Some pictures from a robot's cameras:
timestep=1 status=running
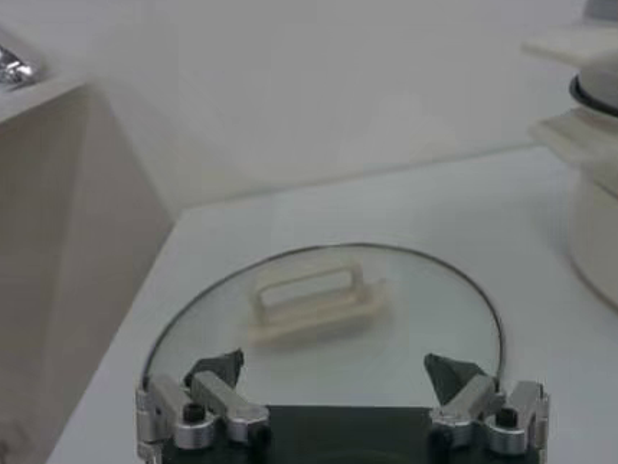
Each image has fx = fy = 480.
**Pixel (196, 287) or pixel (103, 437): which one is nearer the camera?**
pixel (103, 437)

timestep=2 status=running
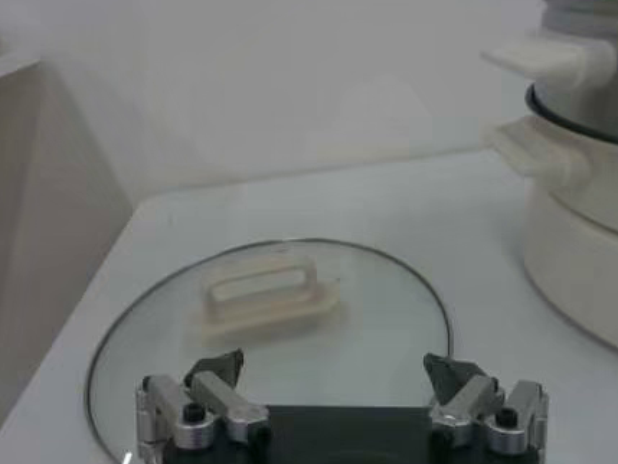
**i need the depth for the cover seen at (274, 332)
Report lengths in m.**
around 0.378 m

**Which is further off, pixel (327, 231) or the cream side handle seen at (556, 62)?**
pixel (327, 231)

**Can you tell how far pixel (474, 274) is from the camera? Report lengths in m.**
around 0.411 m

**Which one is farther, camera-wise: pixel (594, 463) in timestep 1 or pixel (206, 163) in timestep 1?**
pixel (206, 163) in timestep 1

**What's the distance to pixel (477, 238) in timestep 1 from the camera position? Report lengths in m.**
around 0.463 m

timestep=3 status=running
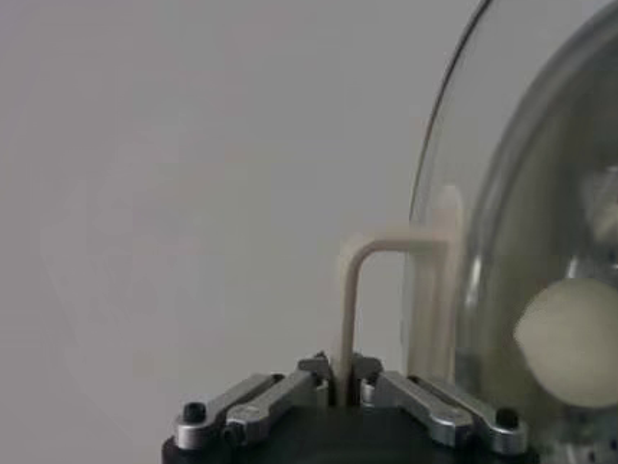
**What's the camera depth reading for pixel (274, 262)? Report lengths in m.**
around 0.492 m

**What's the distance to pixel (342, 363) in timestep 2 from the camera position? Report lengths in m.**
around 0.340 m

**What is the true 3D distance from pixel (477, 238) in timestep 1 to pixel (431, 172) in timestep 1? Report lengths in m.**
around 0.173 m

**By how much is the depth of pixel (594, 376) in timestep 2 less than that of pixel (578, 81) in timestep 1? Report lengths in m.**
0.049 m

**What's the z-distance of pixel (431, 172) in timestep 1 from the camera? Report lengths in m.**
around 0.614 m

